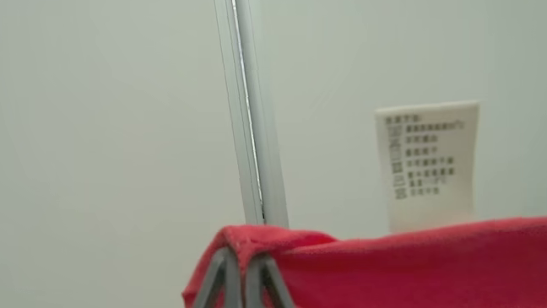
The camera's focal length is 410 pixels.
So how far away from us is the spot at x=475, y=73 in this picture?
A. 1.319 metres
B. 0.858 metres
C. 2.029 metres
B

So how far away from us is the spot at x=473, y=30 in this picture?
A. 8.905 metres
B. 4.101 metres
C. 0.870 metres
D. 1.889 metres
C

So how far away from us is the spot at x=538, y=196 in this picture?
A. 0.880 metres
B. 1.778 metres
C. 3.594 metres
A

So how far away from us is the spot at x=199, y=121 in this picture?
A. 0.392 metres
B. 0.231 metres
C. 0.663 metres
C

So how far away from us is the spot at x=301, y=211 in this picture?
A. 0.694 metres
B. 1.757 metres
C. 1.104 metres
A

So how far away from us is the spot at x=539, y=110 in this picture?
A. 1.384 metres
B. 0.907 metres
B

